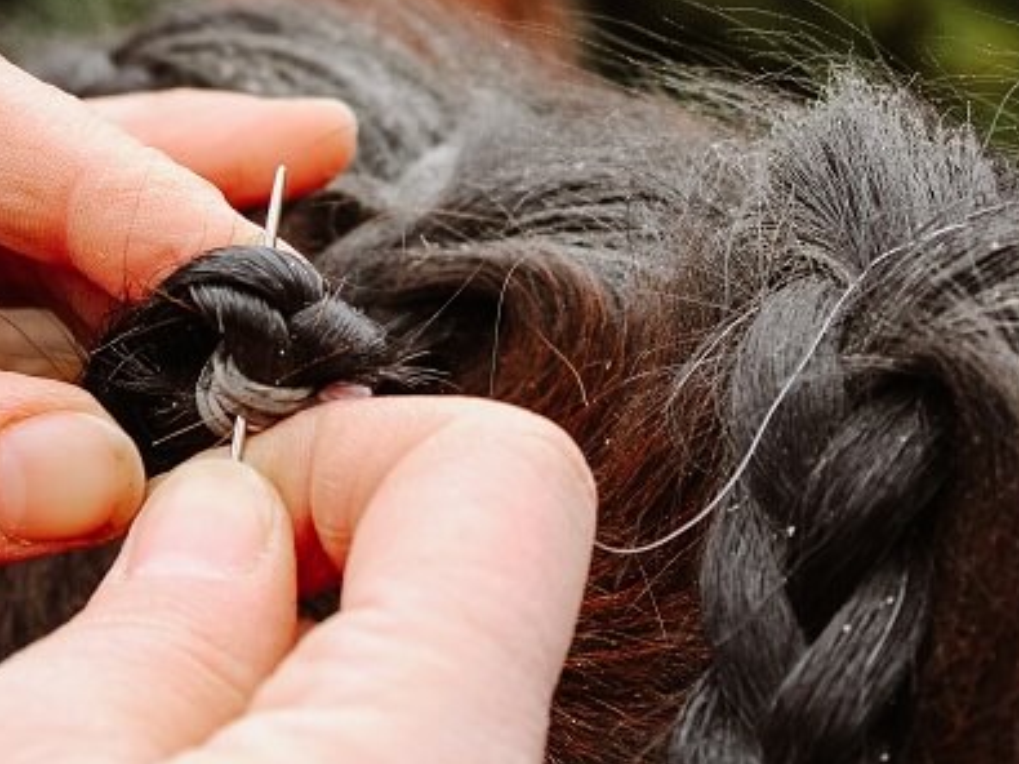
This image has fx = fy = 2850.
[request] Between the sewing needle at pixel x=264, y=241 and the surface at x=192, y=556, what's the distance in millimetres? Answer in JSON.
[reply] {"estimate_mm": 53}
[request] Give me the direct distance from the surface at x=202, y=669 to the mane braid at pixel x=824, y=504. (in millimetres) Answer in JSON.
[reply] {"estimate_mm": 80}
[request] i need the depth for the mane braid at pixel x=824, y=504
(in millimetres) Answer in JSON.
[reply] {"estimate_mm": 354}
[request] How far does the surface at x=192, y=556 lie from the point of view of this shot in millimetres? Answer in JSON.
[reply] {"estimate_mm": 357}
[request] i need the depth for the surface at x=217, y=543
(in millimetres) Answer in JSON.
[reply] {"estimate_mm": 359}
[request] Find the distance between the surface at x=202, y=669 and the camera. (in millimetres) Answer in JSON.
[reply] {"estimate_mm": 344}
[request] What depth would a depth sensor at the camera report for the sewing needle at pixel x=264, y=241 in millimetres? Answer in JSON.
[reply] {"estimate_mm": 392}
